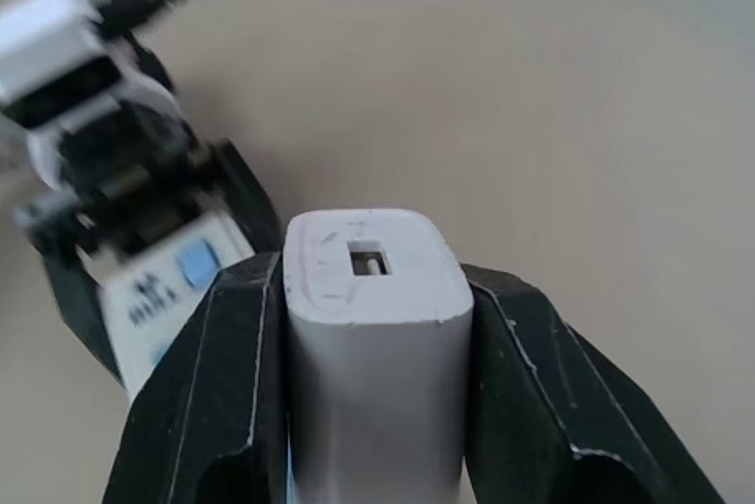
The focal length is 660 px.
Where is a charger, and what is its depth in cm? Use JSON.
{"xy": [375, 315], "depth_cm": 7.3}
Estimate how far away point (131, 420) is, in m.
0.06
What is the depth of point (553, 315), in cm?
7.3
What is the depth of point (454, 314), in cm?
7.4
